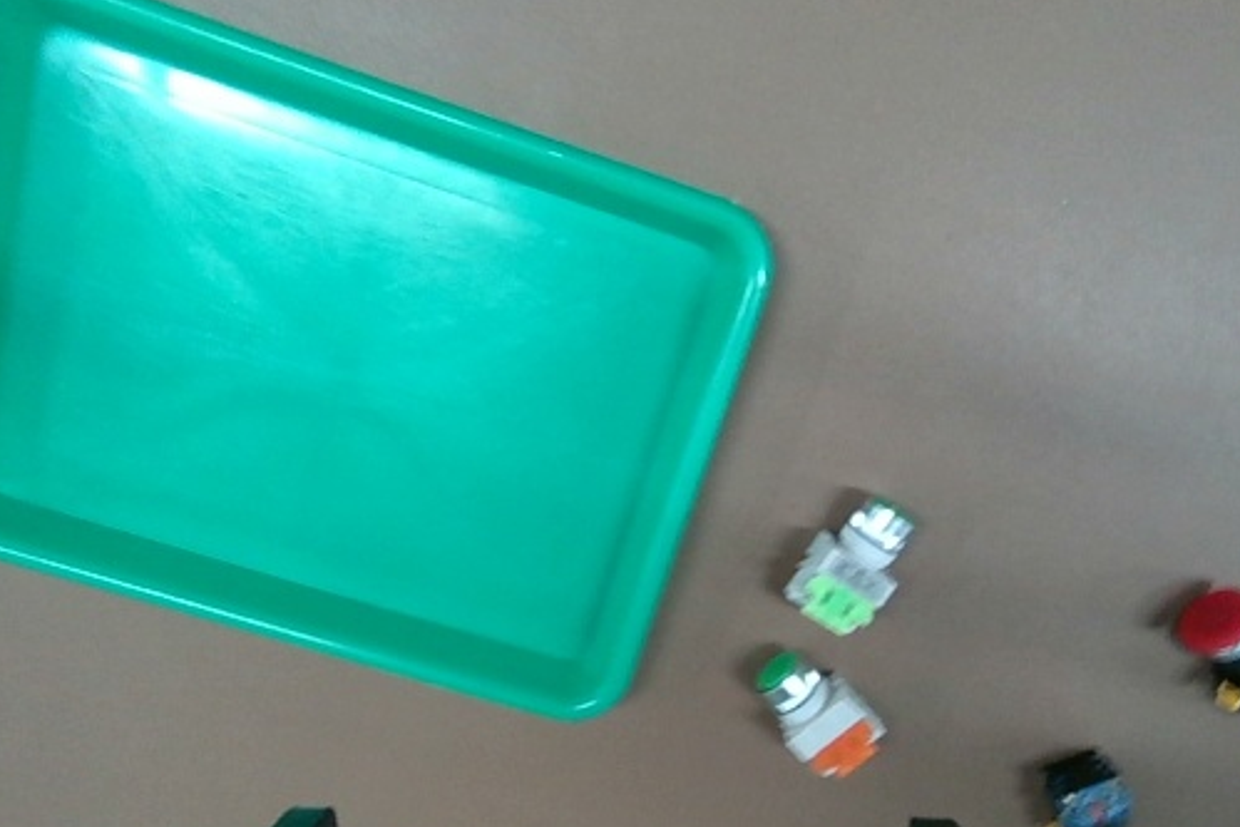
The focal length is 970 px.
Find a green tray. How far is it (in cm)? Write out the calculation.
Position in the image: (314, 356)
Opposite edges: (198, 613), (384, 83)
Size in pixels = sqrt((384 - 198)^2 + (613 - 83)^2) = 562 px
Actual size ≈ 25.0 cm
Depth = focal length * actual size / size in pixels = 970 * 25.0 / 562 = 43.1 cm
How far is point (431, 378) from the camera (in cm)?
44.1
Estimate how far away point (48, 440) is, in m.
0.444
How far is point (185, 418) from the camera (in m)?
0.443
